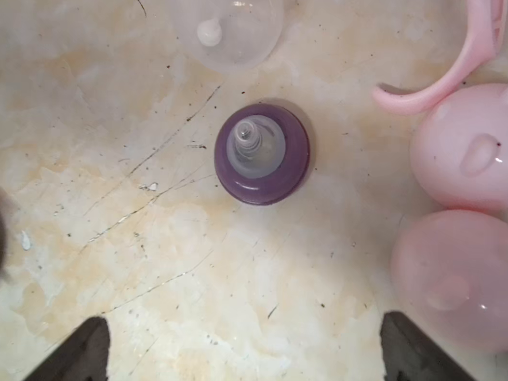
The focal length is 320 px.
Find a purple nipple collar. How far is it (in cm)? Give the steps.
Location: (261, 154)
Edges: (214, 154), (309, 154)
Apparent size = 309 - 214 = 95 px
Physical size ≈ 6.4 cm
Distance = focal length · physical size / apparent size = 320 · 6.4 / 95 = 21.6 cm
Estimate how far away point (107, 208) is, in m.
0.255
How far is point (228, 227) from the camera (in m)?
0.229
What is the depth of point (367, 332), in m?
0.193
